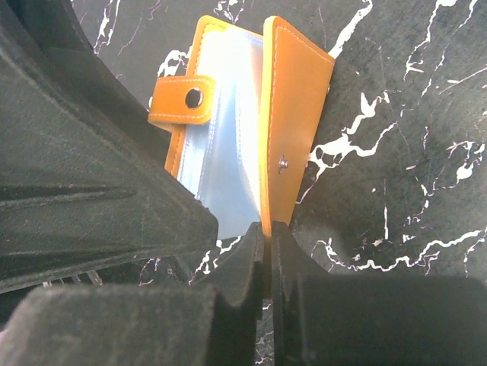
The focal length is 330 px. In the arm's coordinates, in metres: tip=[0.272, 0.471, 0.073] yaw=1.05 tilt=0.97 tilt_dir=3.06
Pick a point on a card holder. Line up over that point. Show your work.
Card holder: pixel (238, 110)
Where the gripper would land: (269, 228)
Error right in the picture ≈ -0.009 m
Error up in the picture ≈ 0.052 m
Picture right, in the arm's axes = (cos(yaw), sin(yaw)) = (cos(1.05), sin(1.05)) = (0.498, 0.867)
Picture up, in the arm's axes = (-sin(yaw), cos(yaw)) = (-0.867, 0.498)
Move = error right × picture right + error up × picture up = -0.009 × (0.498, 0.867) + 0.052 × (-0.867, 0.498) = (-0.050, 0.018) m
Goal = tip + move = (0.272, 0.471) + (-0.050, 0.018) = (0.222, 0.489) m
Distance to move = √((-0.050)² + 0.018²) = 0.053 m
Lined up before the move (within 0.02 m)? 0.053 ≥ 0.02, so no
